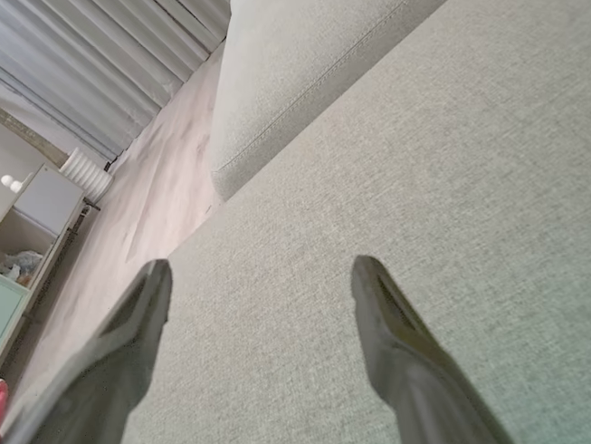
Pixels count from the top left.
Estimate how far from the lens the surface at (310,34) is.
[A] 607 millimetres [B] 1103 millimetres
[A]
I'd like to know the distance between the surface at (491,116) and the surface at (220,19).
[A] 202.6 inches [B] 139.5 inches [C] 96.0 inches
[B]
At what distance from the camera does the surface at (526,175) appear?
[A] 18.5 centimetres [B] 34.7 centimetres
[A]
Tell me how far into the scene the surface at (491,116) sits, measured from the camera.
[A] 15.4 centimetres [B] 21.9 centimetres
[B]
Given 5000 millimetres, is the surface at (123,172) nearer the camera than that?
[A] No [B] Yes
[B]
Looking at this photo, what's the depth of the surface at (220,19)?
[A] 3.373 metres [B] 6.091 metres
[A]
